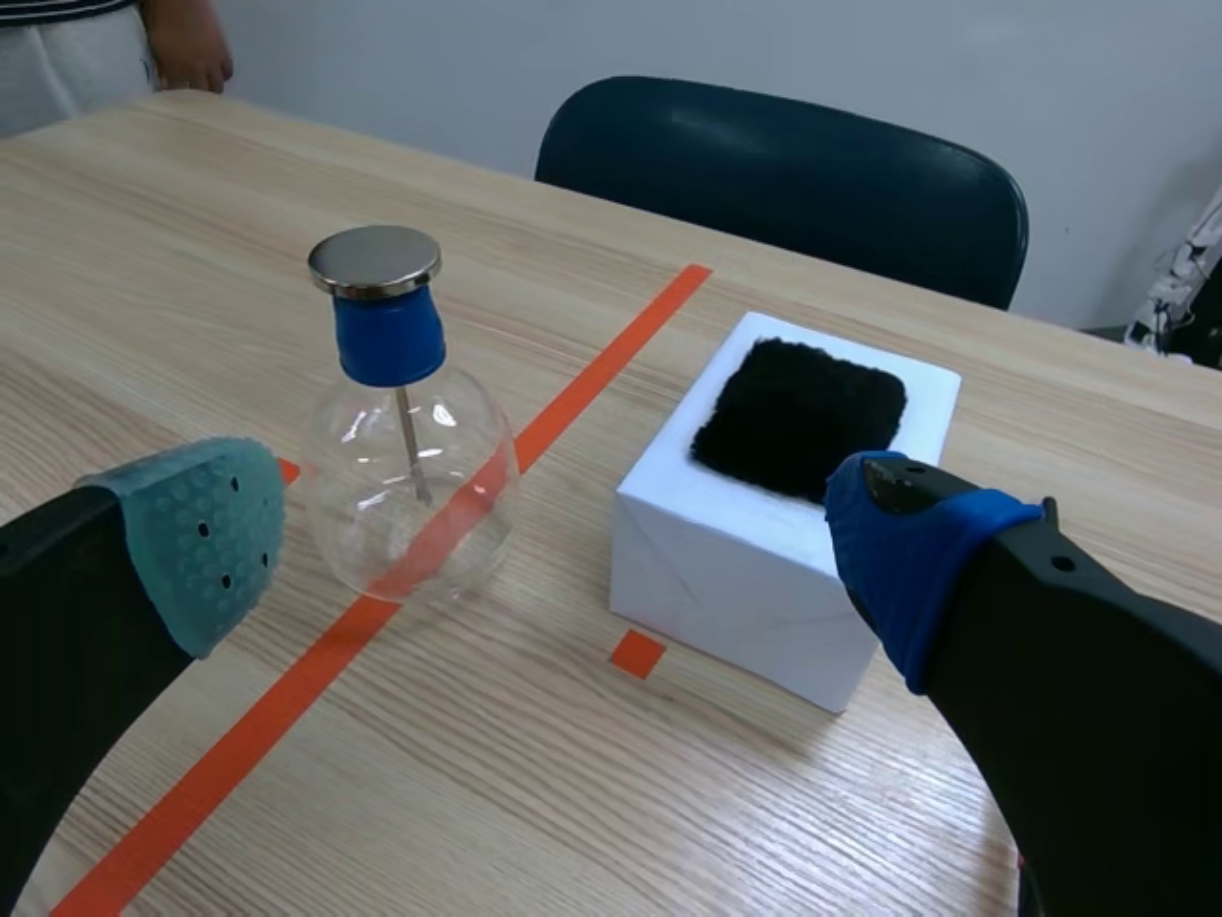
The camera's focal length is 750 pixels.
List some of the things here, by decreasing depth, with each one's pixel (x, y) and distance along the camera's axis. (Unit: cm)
1. dark green chair: [821, 182], 62.9 cm
2. black fur patch: [789, 415], 32.2 cm
3. clear glass bottle: [411, 467], 29.3 cm
4. white box: [743, 575], 28.7 cm

